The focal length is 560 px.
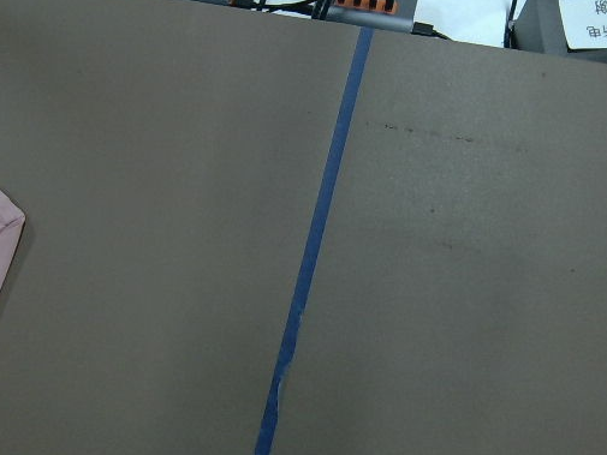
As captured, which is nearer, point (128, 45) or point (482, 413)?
point (482, 413)

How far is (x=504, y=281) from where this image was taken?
0.38 m

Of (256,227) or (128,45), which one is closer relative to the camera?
(256,227)

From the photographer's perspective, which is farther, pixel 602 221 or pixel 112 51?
pixel 112 51

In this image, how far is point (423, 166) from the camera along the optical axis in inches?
15.83

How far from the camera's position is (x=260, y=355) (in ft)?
1.23

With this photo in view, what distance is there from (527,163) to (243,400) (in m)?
0.26

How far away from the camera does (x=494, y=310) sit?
373 mm

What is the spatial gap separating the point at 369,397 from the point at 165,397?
137 mm

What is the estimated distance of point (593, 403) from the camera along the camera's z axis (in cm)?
35.4

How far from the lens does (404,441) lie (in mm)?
355

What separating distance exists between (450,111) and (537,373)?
0.634ft

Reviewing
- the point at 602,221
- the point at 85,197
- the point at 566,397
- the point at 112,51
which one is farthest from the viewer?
the point at 112,51

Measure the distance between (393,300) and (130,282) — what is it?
0.611 feet

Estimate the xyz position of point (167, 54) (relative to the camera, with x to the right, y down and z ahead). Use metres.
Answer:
(-0.108, -0.137, 0.441)

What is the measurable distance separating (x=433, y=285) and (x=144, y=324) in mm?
202

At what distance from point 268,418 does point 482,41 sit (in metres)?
0.39

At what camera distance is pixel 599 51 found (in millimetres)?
445

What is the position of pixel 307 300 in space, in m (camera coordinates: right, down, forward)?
(0.002, 0.051, 0.383)

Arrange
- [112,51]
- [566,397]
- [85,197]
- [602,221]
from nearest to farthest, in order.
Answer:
[566,397] → [602,221] → [85,197] → [112,51]

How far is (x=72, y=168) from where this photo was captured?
423 millimetres

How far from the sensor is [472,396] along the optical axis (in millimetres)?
359

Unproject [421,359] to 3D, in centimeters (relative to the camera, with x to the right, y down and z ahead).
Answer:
(7.8, 8.8, 36.8)
